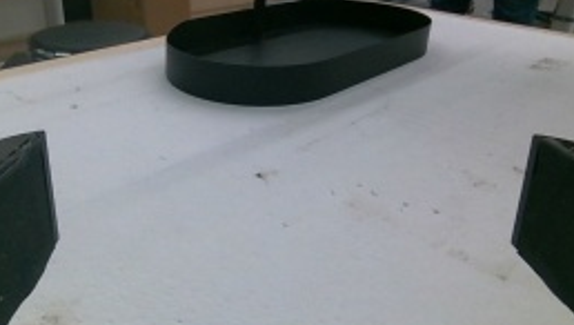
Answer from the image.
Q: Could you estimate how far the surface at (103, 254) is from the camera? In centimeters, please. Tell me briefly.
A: The z-distance from the camera to the surface at (103, 254) is 19.7 cm.
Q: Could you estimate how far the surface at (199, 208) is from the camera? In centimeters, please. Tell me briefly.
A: The z-distance from the camera to the surface at (199, 208) is 23.1 cm.
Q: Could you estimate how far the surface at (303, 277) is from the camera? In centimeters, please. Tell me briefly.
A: The z-distance from the camera to the surface at (303, 277) is 19.7 cm.
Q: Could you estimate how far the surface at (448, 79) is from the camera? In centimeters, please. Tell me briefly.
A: The z-distance from the camera to the surface at (448, 79) is 42.3 cm.
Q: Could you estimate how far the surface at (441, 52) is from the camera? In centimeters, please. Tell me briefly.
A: The z-distance from the camera to the surface at (441, 52) is 49.6 cm.
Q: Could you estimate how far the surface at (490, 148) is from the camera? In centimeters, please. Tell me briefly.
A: The z-distance from the camera to the surface at (490, 148) is 31.0 cm.
